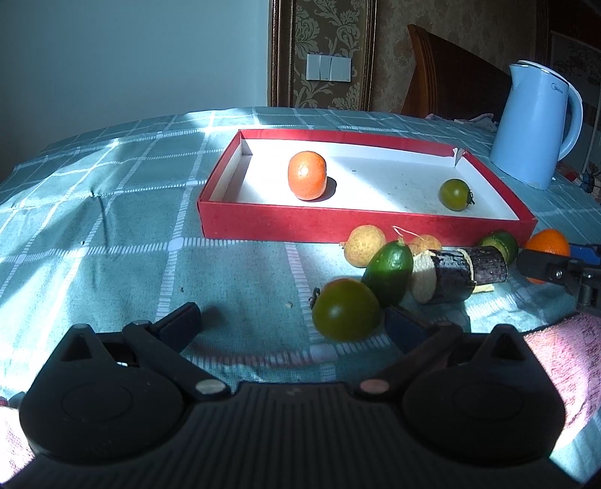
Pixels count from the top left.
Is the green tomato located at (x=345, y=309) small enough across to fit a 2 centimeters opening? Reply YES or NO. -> NO
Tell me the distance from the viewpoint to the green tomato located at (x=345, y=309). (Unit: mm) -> 131 millimeters
